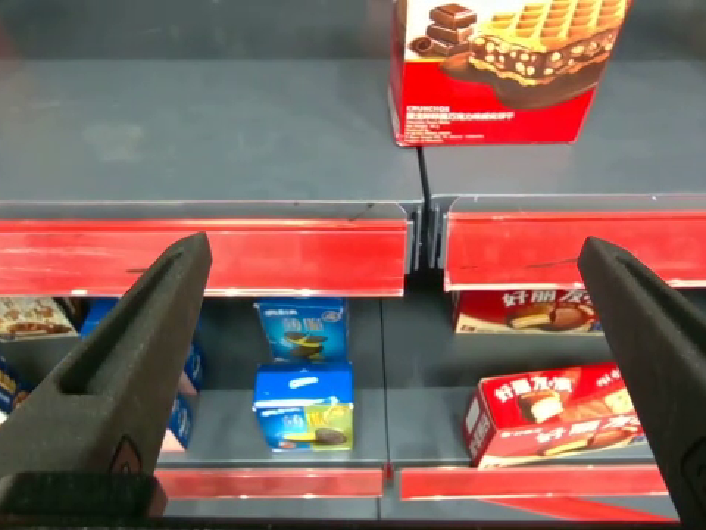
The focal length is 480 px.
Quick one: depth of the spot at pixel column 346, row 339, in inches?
22.1 inches.
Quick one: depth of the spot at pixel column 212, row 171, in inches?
10.0 inches.
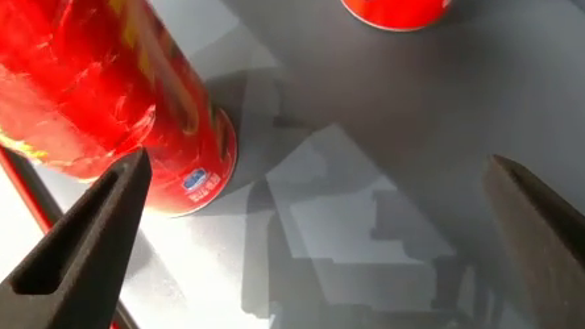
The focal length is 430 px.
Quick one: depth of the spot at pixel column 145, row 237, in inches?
9.0 inches.
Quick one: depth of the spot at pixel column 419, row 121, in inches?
9.5 inches.
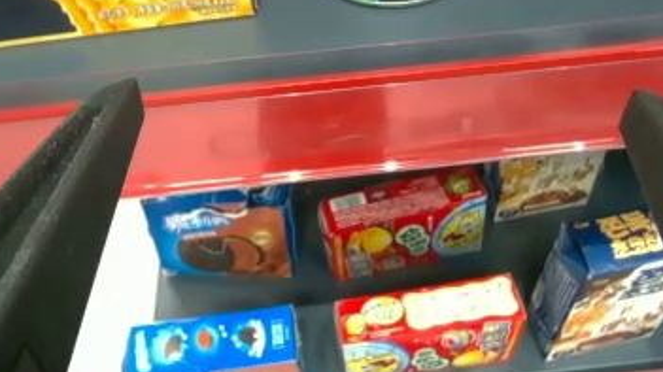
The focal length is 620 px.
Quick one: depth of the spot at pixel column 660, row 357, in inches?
22.6 inches.
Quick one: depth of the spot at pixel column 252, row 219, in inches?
24.3 inches.
